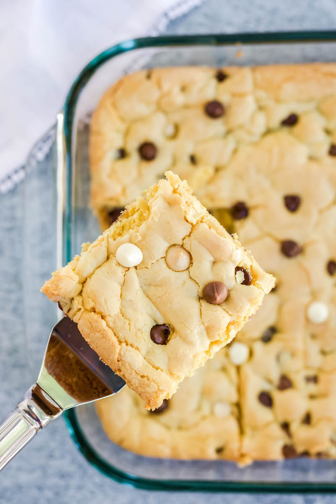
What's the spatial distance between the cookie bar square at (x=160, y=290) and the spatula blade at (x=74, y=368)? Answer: Around 0.052 m.
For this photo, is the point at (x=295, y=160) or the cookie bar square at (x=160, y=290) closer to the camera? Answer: The cookie bar square at (x=160, y=290).
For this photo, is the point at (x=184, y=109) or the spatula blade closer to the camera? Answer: The spatula blade.
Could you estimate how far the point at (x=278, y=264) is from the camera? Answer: Around 0.381 m.
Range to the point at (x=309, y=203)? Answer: Around 0.378 m.
